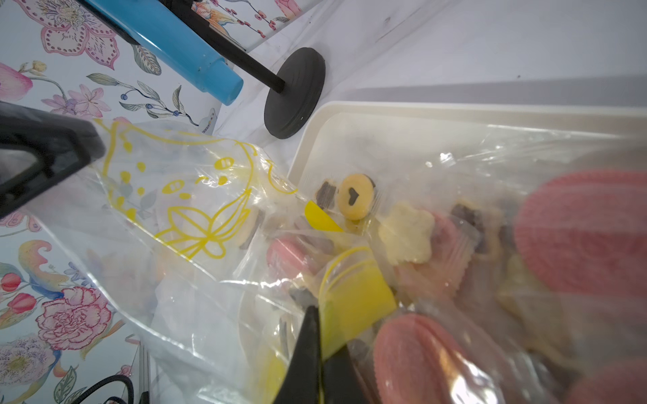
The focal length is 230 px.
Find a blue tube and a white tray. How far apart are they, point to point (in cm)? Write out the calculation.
Blue tube: pixel (145, 19), depth ≈ 15.3 cm
White tray: pixel (414, 129), depth ≈ 14.4 cm
Offset across the image ≈ 19.2 cm
Depth offset = 15.3 − 14.4 = 0.9 cm
Straight-line distance = √(offset across the image² + depth offset²) = √(19.2² + 0.9²) = 19.2 cm
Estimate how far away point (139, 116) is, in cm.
54.5
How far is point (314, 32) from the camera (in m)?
0.297
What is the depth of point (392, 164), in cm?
15.2
